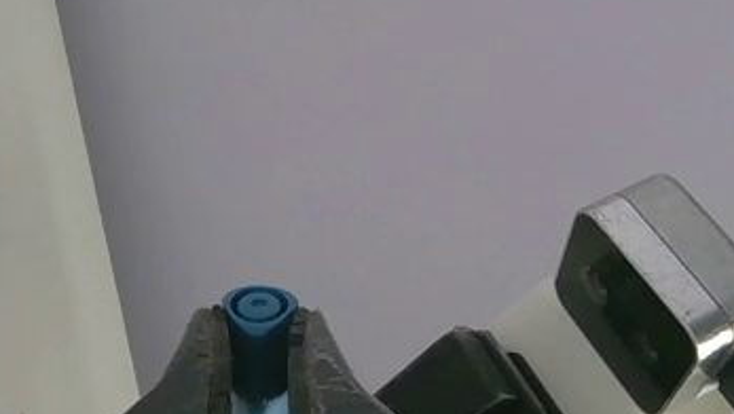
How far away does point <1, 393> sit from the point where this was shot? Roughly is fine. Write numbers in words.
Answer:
Five hundred fourteen millimetres
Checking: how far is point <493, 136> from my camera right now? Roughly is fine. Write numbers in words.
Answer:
Seven hundred ten millimetres
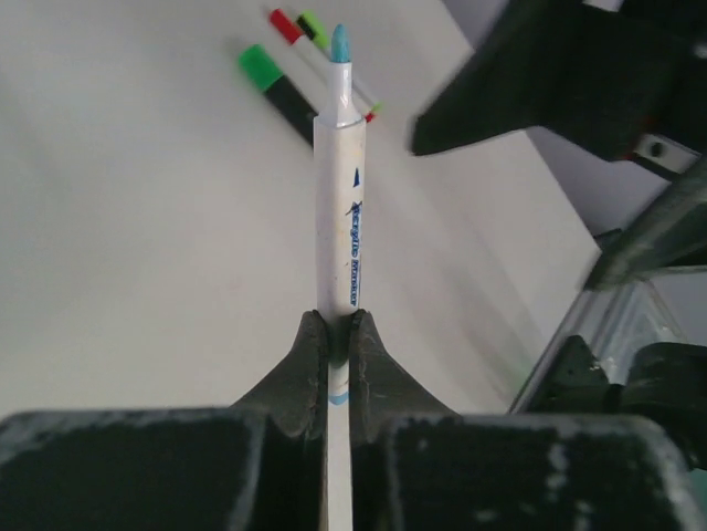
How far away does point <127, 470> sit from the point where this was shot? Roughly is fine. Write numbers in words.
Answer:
Thirty-one millimetres
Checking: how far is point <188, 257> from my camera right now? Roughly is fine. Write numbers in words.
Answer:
Three hundred five millimetres
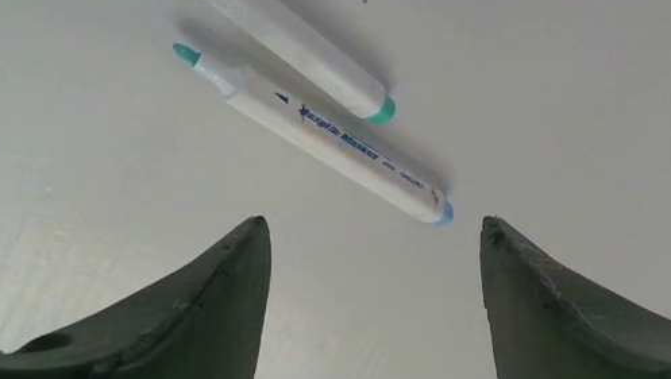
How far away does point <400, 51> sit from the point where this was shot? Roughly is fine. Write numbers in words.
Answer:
One hundred eighty-nine millimetres
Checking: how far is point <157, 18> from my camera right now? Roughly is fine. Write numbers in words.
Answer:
One hundred sixty-four millimetres
